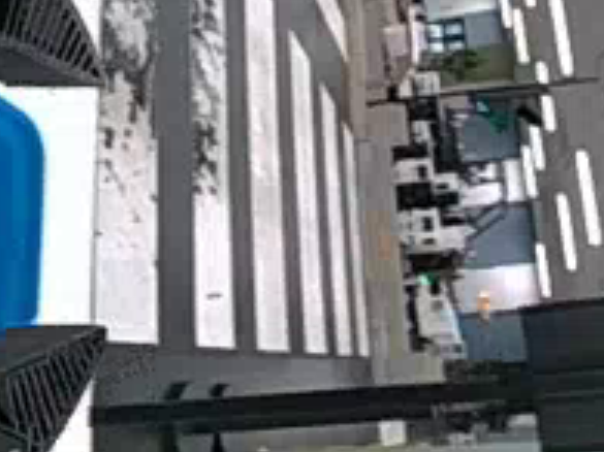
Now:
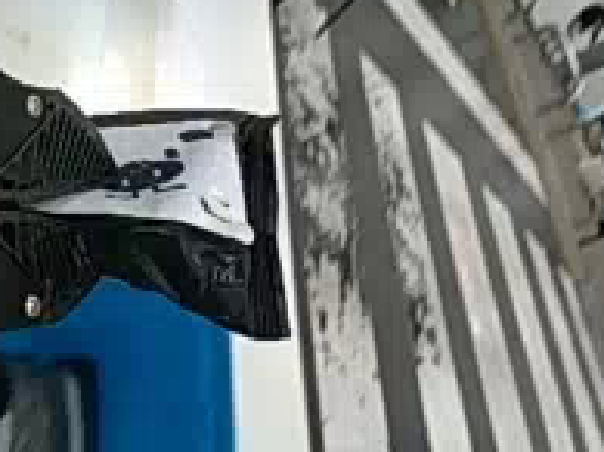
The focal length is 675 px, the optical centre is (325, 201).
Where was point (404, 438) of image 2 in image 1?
[171, 256]
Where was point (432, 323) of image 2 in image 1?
[215, 156]
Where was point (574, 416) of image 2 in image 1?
[327, 255]
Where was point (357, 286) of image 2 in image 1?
[149, 109]
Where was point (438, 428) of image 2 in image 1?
[204, 252]
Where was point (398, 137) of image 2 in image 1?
out of view
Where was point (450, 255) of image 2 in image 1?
[245, 94]
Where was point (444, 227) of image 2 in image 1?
[244, 65]
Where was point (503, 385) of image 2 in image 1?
[271, 221]
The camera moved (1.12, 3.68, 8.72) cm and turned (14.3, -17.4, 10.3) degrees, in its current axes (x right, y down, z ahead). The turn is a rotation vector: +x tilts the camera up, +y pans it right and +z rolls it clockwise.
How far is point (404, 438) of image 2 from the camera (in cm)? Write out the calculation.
Same point in image 1: (171, 256)
Lens distortion: small
Without the rotation = (171, 256) rotated by (-14.3, 17.4, -10.3) degrees = (404, 440)
Shift in y = 440 - 438 = 2 px, too small to triangulate
Estimated depth ~ 228.1 cm
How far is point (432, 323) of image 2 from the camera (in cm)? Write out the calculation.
Same point in image 1: (215, 156)
Lens distortion: small
Without the rotation = (215, 156) rotated by (-14.3, 17.4, -10.3) degrees = (431, 328)
Shift in y = 328 - 323 = 5 px, too small to triangulate
Estimated depth ~ 287.2 cm
